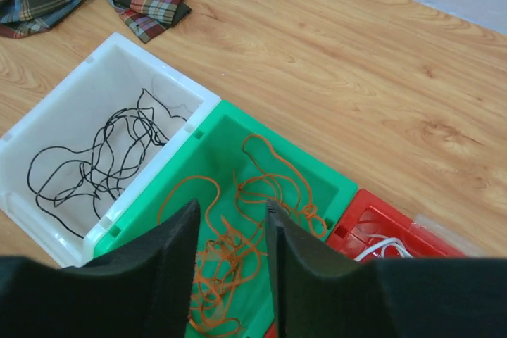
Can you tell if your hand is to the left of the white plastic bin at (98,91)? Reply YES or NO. NO
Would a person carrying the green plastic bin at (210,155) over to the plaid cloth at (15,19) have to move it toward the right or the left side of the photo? left
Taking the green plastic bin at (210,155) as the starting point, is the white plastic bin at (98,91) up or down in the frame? up
